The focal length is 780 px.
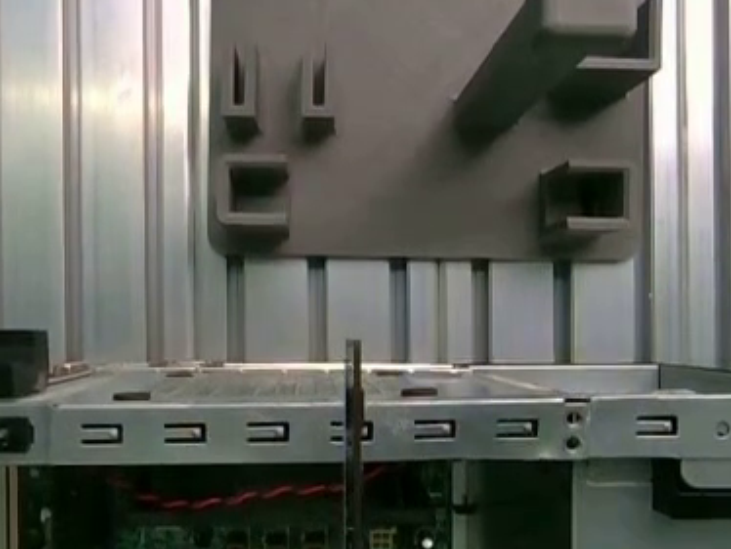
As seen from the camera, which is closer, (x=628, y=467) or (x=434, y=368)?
(x=628, y=467)

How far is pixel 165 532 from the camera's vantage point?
0.347 metres

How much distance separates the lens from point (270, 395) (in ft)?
0.754

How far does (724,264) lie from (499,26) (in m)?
0.159

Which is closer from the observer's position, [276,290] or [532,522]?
[532,522]

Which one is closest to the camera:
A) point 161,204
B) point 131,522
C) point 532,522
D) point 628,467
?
point 628,467

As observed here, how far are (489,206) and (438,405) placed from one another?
189 millimetres

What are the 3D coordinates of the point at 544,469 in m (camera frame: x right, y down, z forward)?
(0.058, 0.063, 0.252)

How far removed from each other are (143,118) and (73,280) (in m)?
0.085

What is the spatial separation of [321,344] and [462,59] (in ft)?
0.494

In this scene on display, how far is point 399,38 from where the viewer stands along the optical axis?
0.377 metres

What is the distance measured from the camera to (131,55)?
373mm

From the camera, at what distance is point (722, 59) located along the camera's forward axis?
0.399m

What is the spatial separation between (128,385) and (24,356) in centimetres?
4.0

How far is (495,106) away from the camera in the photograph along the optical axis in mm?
342

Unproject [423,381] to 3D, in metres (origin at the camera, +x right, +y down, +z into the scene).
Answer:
(0.020, 0.038, 0.276)

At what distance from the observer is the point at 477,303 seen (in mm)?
381

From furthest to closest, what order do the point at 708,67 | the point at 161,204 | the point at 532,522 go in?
the point at 708,67, the point at 161,204, the point at 532,522

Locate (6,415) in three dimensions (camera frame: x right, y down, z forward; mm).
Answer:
(-95, 37, 196)

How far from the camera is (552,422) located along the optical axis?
208 mm

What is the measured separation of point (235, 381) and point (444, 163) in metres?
0.158

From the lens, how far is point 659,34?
352mm

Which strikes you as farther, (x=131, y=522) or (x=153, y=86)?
(x=153, y=86)
